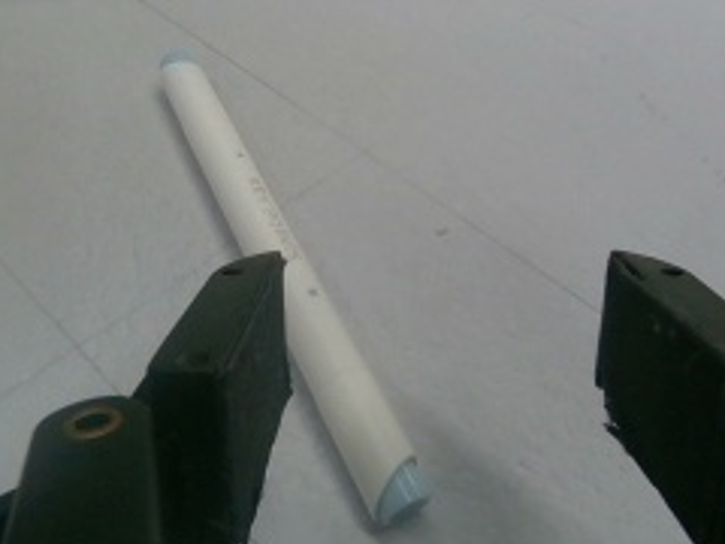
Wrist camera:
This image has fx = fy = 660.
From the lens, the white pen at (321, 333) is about 0.138 m away.
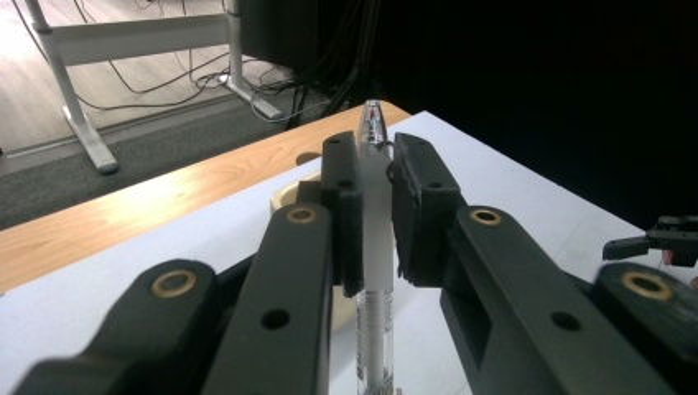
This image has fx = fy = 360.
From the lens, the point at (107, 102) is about 1.614 m away.
